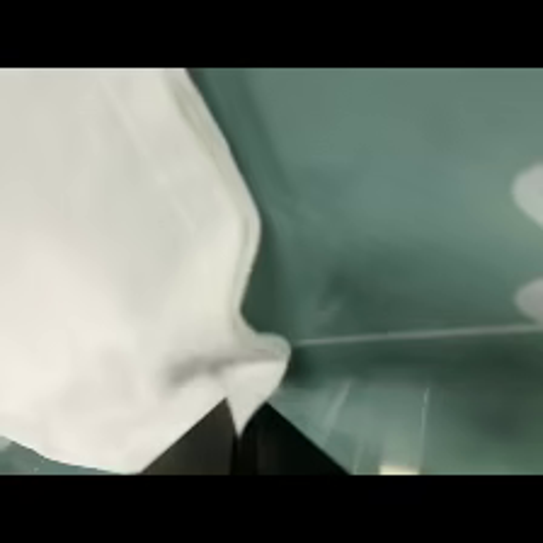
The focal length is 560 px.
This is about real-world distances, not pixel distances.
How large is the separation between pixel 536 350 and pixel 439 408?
0.033 meters

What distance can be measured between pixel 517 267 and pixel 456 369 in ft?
0.109

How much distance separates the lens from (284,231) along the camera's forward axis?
0.453 ft

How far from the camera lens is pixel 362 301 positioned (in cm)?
13.8

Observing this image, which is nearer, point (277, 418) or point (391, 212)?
point (391, 212)

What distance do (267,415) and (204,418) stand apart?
1.9 cm

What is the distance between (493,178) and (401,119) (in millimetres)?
20

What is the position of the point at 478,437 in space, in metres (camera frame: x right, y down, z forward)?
(0.063, 0.035, 0.144)

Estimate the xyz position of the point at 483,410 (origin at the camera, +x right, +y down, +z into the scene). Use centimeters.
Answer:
(6.1, 2.7, 13.7)

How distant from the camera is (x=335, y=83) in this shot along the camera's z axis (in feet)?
0.356

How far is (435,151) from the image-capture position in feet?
0.347

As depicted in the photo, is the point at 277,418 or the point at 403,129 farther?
the point at 277,418

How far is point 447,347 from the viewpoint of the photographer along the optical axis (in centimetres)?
13.2

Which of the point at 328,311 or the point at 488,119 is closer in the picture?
the point at 488,119

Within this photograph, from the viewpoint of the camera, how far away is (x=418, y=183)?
0.111 m

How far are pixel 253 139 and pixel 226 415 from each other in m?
0.085

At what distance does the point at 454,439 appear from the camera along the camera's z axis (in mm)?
149

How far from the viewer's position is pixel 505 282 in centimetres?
11.4

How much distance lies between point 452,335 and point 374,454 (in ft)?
0.194

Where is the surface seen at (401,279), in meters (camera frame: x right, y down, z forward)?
(0.038, -0.005, 0.128)

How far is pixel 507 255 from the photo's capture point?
0.361 ft
